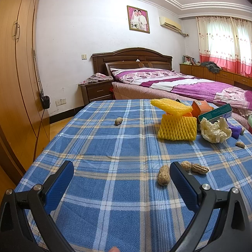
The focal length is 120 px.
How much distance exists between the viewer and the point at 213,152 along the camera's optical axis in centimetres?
18.1

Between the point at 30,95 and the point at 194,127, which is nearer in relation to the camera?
the point at 194,127

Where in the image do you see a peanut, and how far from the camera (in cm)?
(163, 175), 14.2 cm

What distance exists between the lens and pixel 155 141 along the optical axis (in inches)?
9.06

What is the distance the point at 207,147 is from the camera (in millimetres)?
196

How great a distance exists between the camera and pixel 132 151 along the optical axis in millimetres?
209

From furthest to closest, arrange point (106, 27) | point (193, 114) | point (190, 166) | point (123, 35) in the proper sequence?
point (123, 35), point (106, 27), point (193, 114), point (190, 166)

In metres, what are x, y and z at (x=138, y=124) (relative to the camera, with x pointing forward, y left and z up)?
(0.297, -0.032, 0.003)

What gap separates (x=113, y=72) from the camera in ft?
5.99

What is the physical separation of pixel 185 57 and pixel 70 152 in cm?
397.9

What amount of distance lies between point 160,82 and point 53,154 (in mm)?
1346

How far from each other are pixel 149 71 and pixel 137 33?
98.3 cm

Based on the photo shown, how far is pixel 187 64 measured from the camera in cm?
283.2

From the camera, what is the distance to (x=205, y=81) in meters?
1.50

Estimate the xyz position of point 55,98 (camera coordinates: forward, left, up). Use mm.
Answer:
(1625, 1125, 447)

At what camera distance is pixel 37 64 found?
126.6 centimetres

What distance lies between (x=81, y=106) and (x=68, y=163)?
2003 millimetres

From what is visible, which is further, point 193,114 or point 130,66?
point 130,66

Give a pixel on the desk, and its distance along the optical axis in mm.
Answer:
(104, 147), 225 mm
